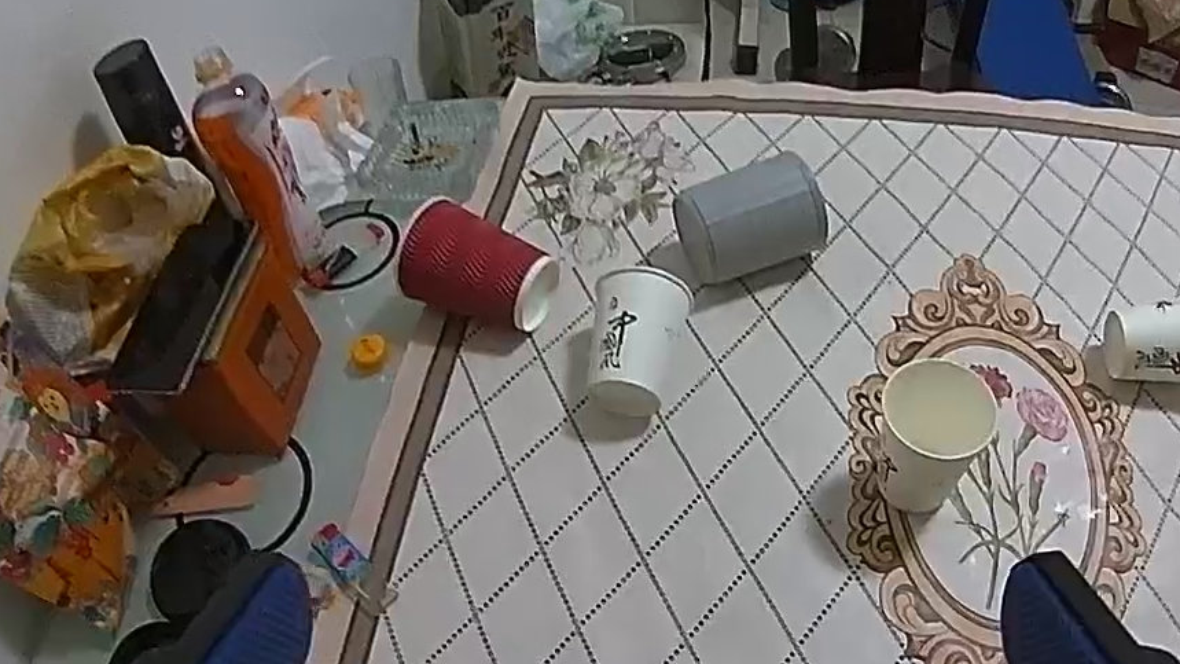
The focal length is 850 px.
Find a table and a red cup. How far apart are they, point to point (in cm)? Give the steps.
Table: at (646, 616), depth ≈ 50.8 cm
Red cup: at (474, 261), depth ≈ 63.0 cm
Difference across the image ≈ 26.3 cm
Depth difference = 63.0 - 50.8 = 12.2 cm
Total distance = sqrt(difference across the image^2 + depth difference^2) = sqrt(26.3^2 + 12.2^2) = 29.0 cm
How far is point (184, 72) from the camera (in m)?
0.706
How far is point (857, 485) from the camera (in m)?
0.558
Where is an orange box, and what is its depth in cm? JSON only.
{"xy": [241, 348], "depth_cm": 55.4}
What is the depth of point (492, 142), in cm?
82.8
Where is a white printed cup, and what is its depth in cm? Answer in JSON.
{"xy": [1168, 337], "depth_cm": 55.1}
